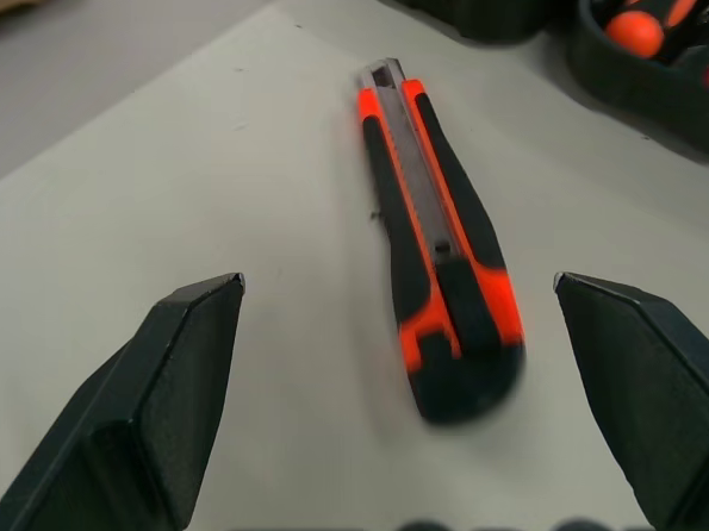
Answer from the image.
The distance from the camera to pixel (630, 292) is 0.081 m.
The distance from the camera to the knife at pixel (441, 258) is 0.138 m.
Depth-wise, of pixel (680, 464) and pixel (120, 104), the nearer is pixel (680, 464).
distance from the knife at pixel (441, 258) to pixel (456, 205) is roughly 0.020 m
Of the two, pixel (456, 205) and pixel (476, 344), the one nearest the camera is pixel (476, 344).
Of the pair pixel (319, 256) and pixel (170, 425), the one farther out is pixel (319, 256).
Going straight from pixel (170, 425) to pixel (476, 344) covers 0.080 m.
